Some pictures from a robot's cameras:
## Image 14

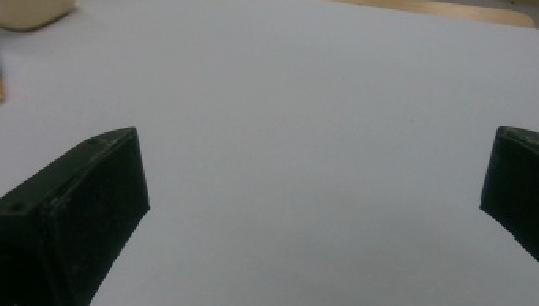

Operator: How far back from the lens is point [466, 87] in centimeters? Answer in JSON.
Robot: {"result_cm": 26.5}
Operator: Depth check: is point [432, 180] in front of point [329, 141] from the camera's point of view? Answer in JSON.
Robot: {"result": true}
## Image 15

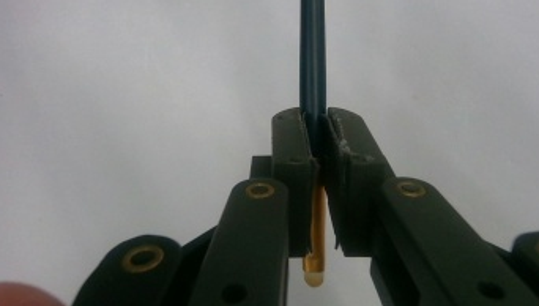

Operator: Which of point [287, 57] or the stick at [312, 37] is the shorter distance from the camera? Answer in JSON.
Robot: {"result": "stick at [312, 37]"}
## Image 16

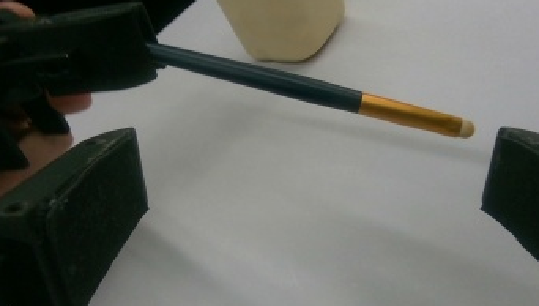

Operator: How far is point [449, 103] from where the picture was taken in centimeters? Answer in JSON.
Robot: {"result_cm": 20.6}
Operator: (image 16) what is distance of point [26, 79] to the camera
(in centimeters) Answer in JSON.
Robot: {"result_cm": 11.9}
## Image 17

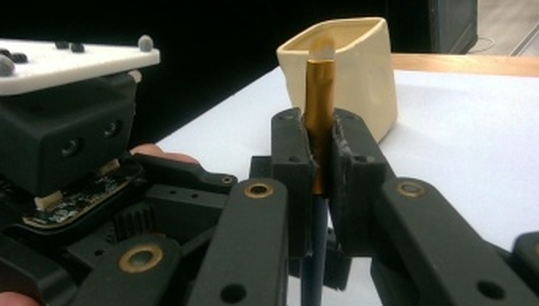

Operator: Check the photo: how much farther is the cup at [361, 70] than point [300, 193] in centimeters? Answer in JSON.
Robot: {"result_cm": 19.9}
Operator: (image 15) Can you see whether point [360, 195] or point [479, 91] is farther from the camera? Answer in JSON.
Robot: {"result": "point [479, 91]"}
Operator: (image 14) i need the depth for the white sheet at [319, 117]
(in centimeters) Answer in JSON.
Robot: {"result_cm": 25.0}
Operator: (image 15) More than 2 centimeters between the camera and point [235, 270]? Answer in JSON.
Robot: {"result": true}
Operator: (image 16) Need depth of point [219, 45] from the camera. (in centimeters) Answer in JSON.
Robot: {"result_cm": 39.7}
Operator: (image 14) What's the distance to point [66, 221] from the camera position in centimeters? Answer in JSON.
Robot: {"result_cm": 6.3}
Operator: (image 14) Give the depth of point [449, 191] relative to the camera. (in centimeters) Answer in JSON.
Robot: {"result_cm": 19.3}
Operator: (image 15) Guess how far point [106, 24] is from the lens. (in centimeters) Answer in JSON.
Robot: {"result_cm": 18.8}
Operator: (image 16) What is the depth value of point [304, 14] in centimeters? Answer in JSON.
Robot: {"result_cm": 26.7}
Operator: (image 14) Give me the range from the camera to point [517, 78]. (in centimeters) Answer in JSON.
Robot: {"result_cm": 27.0}
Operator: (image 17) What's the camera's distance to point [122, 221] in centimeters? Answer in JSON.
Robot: {"result_cm": 14.3}
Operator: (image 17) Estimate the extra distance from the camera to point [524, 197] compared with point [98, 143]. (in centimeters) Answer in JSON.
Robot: {"result_cm": 8.9}
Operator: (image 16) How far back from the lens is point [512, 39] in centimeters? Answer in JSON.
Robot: {"result_cm": 21.7}
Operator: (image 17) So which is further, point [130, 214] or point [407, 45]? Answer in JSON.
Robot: {"result": "point [407, 45]"}
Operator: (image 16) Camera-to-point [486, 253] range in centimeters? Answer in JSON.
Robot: {"result_cm": 14.6}
